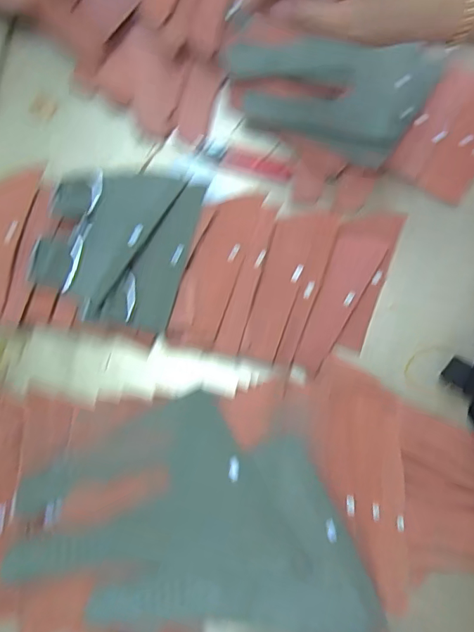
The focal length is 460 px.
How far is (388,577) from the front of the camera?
35.4 cm

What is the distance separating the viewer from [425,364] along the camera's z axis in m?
0.426

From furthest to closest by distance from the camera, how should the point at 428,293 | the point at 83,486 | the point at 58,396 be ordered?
the point at 428,293, the point at 58,396, the point at 83,486

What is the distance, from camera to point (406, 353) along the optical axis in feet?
1.411

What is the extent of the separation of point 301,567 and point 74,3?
1.760ft

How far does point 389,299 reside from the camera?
44.2cm

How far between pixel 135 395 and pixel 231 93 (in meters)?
0.311

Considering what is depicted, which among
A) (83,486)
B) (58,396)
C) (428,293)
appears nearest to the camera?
(83,486)

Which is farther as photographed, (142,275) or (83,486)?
(142,275)

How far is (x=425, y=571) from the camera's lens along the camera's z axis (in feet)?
1.201

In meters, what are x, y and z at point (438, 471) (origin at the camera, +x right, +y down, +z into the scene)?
(0.168, 0.129, 0.386)

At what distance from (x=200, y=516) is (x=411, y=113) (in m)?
0.407

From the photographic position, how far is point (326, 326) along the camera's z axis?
0.418m

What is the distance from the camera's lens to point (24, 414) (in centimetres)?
37.8

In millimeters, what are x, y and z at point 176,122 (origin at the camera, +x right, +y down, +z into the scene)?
(-62, -198, 470)

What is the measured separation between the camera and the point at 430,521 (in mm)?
372

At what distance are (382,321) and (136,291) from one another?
0.231 metres

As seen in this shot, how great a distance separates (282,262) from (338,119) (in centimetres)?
15.9

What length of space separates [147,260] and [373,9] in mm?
253

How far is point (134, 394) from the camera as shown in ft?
1.322

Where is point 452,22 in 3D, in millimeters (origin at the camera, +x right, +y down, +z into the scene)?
(133, -181, 279)

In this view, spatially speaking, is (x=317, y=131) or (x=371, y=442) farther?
(x=317, y=131)

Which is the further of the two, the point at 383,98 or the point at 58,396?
the point at 383,98
